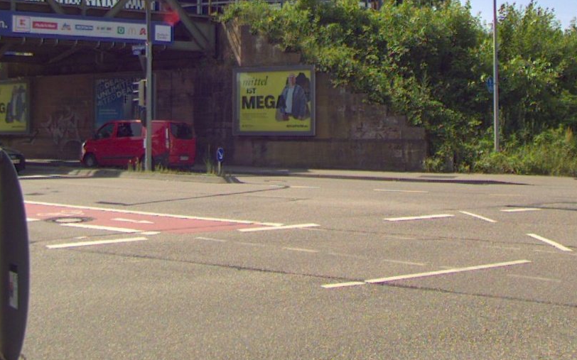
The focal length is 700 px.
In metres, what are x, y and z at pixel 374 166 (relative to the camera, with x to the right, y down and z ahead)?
(3.20, -0.52, 26.76)

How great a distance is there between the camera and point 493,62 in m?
26.6

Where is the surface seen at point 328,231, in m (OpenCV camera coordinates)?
(0.58, 0.72, 10.52)

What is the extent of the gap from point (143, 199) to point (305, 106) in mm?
14801

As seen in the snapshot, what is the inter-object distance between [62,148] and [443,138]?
19300 millimetres

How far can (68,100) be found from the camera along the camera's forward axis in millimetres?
35034

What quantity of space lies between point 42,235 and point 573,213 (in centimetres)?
917

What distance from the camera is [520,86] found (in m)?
28.2

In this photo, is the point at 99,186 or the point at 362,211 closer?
the point at 362,211

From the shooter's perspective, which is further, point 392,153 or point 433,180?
point 392,153

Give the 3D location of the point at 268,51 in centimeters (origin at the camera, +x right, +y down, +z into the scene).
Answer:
(-87, -532, 2974)

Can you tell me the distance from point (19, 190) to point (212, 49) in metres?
16.5

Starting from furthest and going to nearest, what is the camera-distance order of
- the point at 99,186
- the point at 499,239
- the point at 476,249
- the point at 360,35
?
the point at 360,35 → the point at 99,186 → the point at 499,239 → the point at 476,249

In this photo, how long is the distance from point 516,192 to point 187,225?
9.13 m

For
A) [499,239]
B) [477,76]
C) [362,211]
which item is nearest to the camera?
[499,239]

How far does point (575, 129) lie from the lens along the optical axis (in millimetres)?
27827

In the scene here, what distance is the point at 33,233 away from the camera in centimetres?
1033

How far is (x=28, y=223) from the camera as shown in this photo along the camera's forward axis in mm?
11377

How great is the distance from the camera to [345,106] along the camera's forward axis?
2830 centimetres

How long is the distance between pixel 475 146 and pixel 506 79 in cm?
369

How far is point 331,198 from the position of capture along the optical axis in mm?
15326

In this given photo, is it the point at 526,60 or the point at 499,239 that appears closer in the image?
the point at 499,239

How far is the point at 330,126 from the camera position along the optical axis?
28.7 metres
